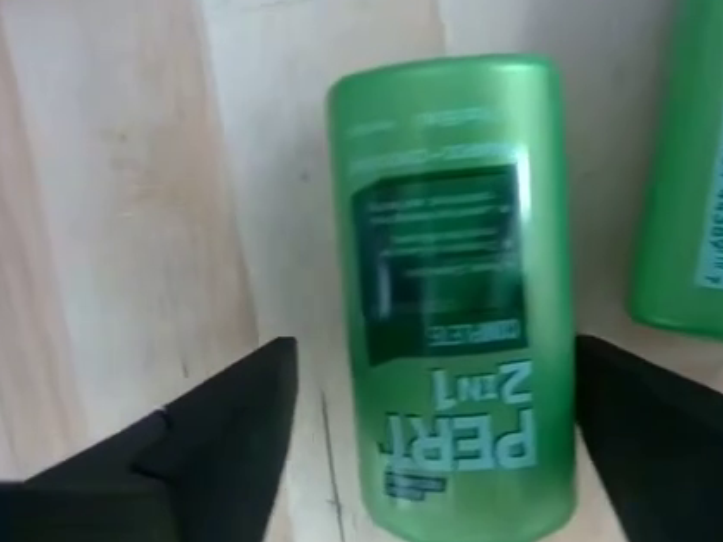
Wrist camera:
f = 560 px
Is the separation between the point at (496, 368) and the camera under 10 centimetres? Yes or no? yes
Distance of the point at (201, 194) from the lens? Use cm. 11.1 centimetres
need distance the point at (487, 466) to the point at (496, 368)
Use cm. 1.5 centimetres
At what distance from the camera does the point at (713, 207) appear? Use cm. 7.3 centimetres
How far is the point at (637, 306) from where the picture was taken? Use cm. 8.2 centimetres
So how far away from us is the point at (487, 466) in this picture? Use cm. 8.1 centimetres
